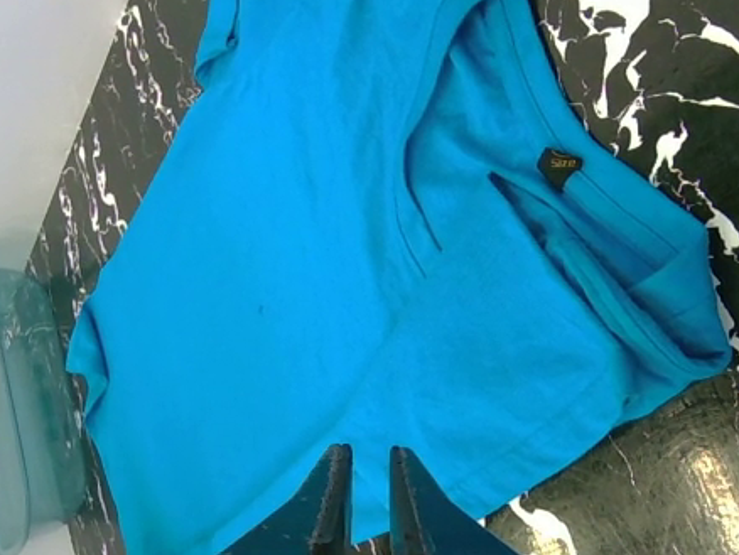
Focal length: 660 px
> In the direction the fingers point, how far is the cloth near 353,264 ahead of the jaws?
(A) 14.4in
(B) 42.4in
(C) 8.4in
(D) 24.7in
(C)
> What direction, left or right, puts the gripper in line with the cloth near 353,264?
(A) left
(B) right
(A)
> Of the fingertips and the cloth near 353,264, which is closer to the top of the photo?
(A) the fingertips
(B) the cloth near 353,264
(B)
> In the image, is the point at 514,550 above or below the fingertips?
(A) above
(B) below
(B)
